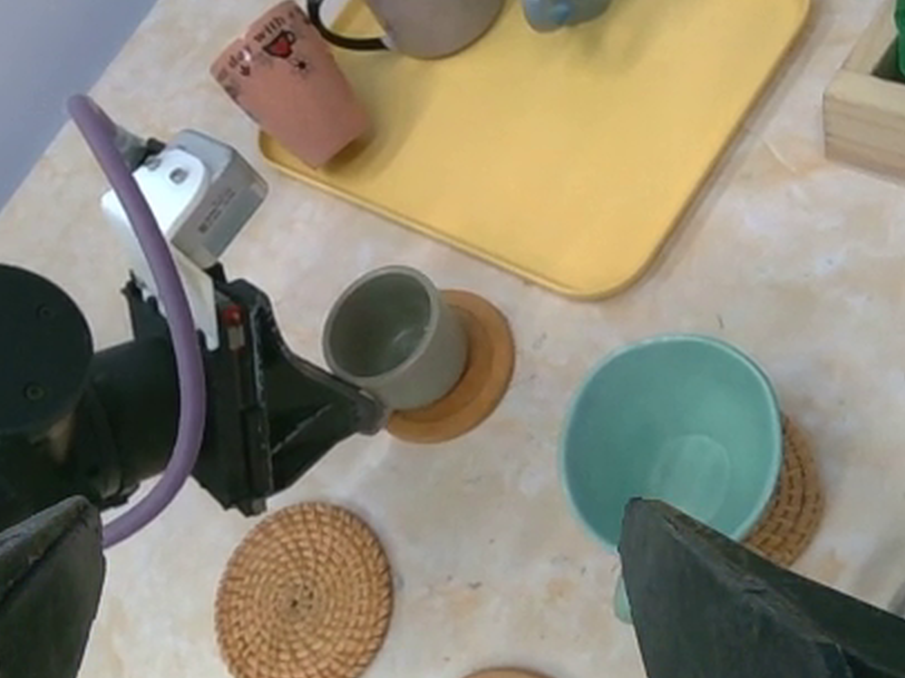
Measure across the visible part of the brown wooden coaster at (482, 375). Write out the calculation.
True span: about 8.4 cm
Edge pixels: (432, 443), (490, 303)
Span in the image = sqrt((490 - 432)^2 + (443 - 303)^2) = 152 px
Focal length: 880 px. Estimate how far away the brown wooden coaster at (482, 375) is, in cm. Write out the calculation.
Distance = focal length * true span / span in the image = 880 * 8.4 / 152 = 48.6 cm
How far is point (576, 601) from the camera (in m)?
0.40
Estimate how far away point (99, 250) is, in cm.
66.1
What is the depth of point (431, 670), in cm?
42.1
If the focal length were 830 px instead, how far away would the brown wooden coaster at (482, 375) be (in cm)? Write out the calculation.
Distance = focal length * true span / span in the image = 830 * 8.4 / 152 = 45.9 cm
